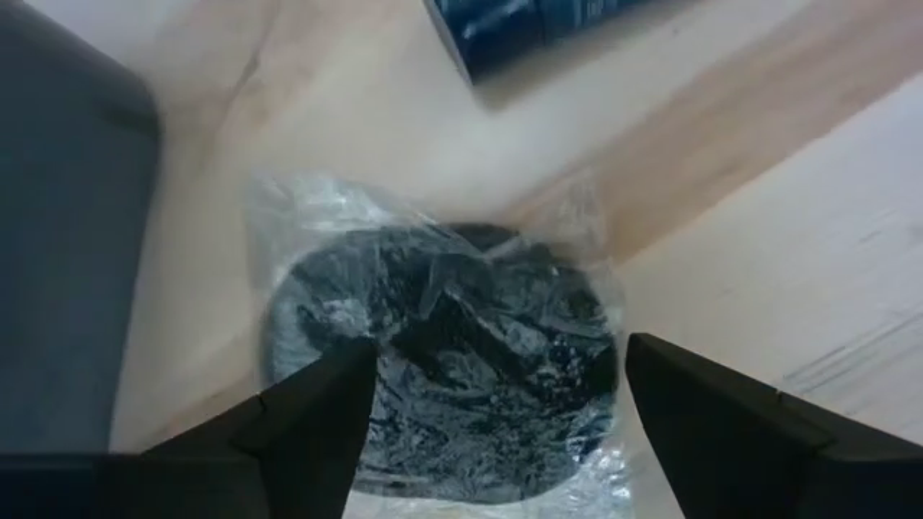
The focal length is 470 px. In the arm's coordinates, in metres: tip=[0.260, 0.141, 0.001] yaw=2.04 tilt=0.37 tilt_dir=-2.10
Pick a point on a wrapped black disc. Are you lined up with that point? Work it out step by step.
Wrapped black disc: pixel (439, 359)
Spot straight below the gripper: (515, 333)
Error right in the picture ≈ -0.021 m
Error up in the picture ≈ -0.008 m
Picture right, in the arm's axes = (cos(yaw), sin(yaw)) = (cos(2.04), sin(2.04)) = (-0.452, 0.892)
Picture up, in the arm's axes = (-sin(yaw), cos(yaw)) = (-0.892, -0.452)
Move = error right × picture right + error up × picture up = -0.021 × (-0.452, 0.892) + (-0.008) × (-0.892, -0.452) = (0.017, -0.015) m
New position = tip + move = (0.260, 0.141) + (0.017, -0.015) = (0.277, 0.126) m
Distance to move = √(0.017² + (-0.015)²) = 0.023 m
Lined up (within 0.02 m)? 0.023 ≥ 0.02, so no
